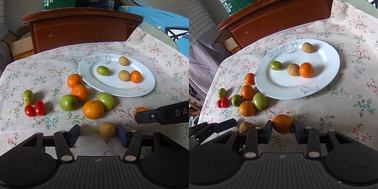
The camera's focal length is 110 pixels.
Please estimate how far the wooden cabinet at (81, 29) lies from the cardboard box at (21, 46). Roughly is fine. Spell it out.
three hundred two millimetres
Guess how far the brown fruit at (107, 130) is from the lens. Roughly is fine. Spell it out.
one hundred forty-four millimetres
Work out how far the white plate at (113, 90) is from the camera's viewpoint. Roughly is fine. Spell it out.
two hundred eighteen millimetres
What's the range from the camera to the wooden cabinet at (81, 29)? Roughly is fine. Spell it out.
three hundred sixty millimetres
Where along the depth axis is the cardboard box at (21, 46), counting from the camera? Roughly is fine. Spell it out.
three hundred ninety-nine millimetres
